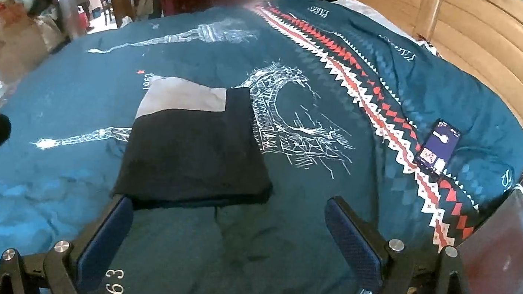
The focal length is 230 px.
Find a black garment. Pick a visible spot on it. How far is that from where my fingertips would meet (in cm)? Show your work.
Where the fingertips would meet: pixel (232, 191), depth ≈ 12.9 cm
Black garment: pixel (183, 156), depth ≈ 40.3 cm
Forward = object depth − fingertip depth = 40.3 − 12.9 = 27.4 cm
Right of the fingertips ≈ -8.6 cm
Down from the fingertips ≈ 1.4 cm
Distance = √(forward² + right² + down²) = √(27.4² + (-8.6)² + 1.4²) = 28.8 cm
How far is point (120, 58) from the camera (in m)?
0.765
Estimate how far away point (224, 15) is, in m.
1.071
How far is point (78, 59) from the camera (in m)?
0.805
